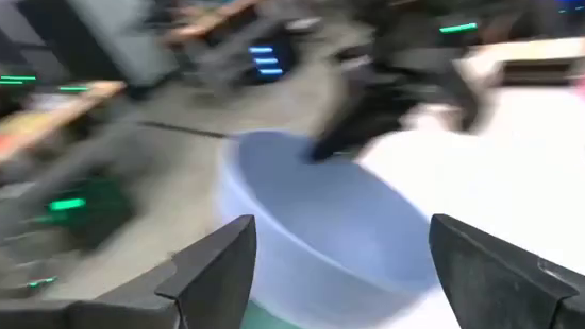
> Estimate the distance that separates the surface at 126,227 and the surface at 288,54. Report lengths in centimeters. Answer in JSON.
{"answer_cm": 243.1}
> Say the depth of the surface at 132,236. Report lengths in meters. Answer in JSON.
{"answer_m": 2.358}
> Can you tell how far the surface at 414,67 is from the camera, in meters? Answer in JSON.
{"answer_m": 0.225}
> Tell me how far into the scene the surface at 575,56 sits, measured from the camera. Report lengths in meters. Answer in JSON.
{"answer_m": 0.666}
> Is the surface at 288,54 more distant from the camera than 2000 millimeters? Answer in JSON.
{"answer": true}
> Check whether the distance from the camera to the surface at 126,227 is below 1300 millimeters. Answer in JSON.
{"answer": false}
